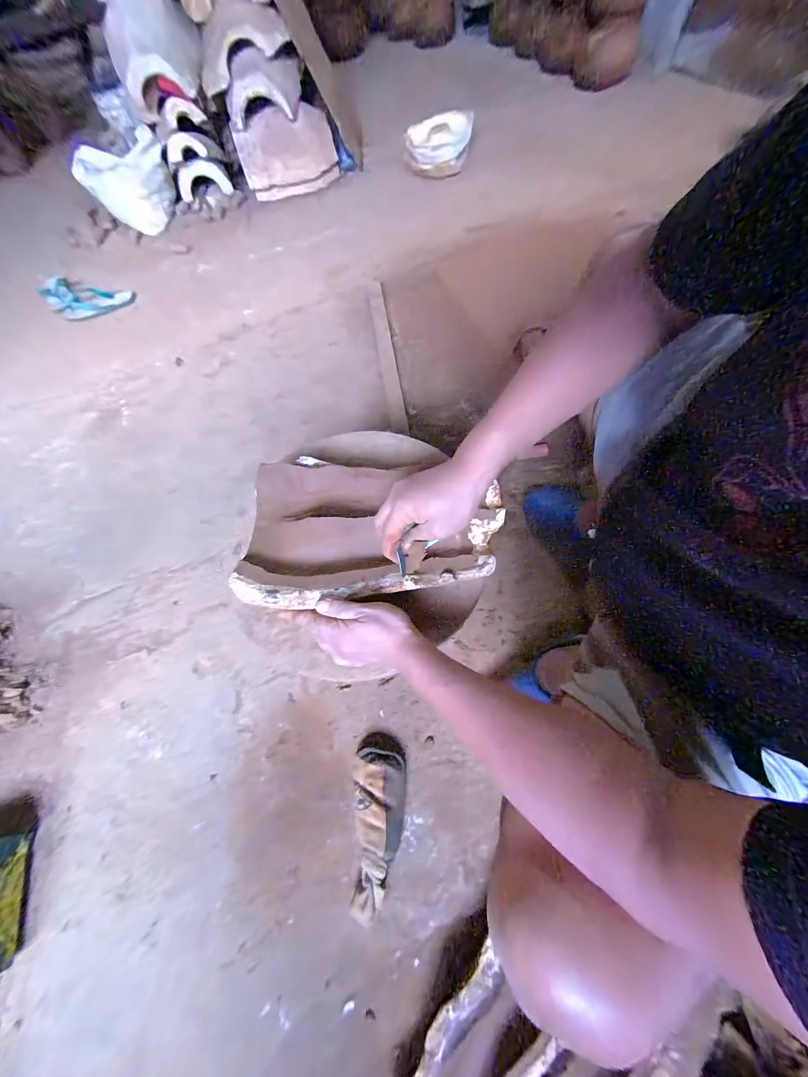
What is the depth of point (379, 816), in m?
0.580
